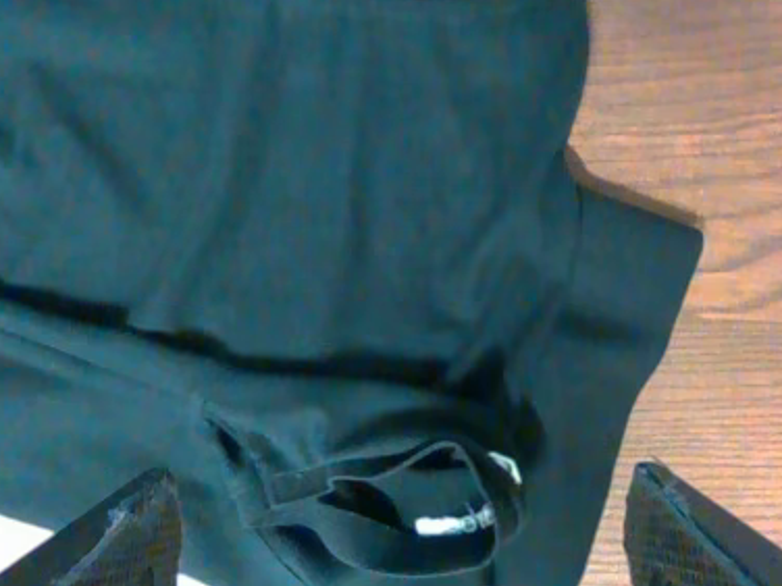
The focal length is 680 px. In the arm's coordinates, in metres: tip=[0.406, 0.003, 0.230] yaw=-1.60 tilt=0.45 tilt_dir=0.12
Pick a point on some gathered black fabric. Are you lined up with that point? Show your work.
Gathered black fabric: at (169, 223)
Going straight down, the gripper lands at: (432, 356)
Error right in the image ≈ -0.135 m
Error up in the image ≈ 0.064 m
Image right, in the arm's axes = (cos(yaw), sin(yaw)) = (cos(-1.60), sin(-1.60)) = (-0.029, -1.000)
Image up, in the arm's axes = (-sin(yaw), cos(yaw)) = (1.000, -0.029)
Move = error right × image right + error up × image up = -0.135 × (-0.029, -1.000) + 0.064 × (1.000, -0.029) = (0.068, 0.133) m
Target = tip + move = (0.406, 0.003) + (0.068, 0.133) = (0.474, 0.136) m
Length of the move = √(0.068² + 0.133²) = 0.149 m
Lined up (within 0.02 m)? 0.149 ≥ 0.02, so no
